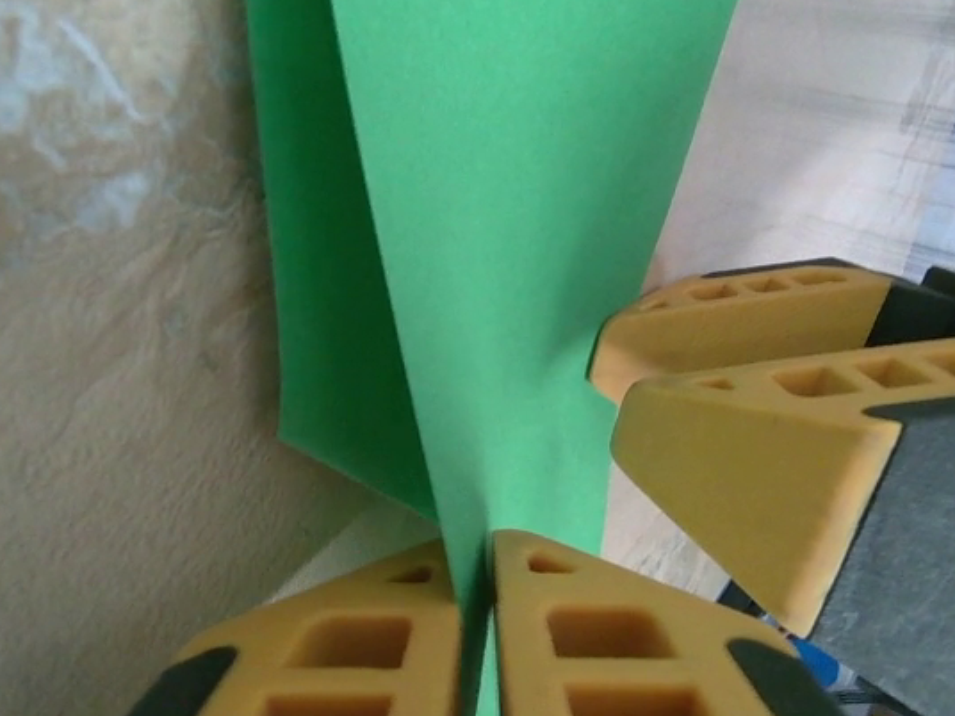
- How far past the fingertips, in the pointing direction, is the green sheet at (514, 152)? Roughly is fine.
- Roughly 3 cm.
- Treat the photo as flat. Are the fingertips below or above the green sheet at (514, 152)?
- Below.
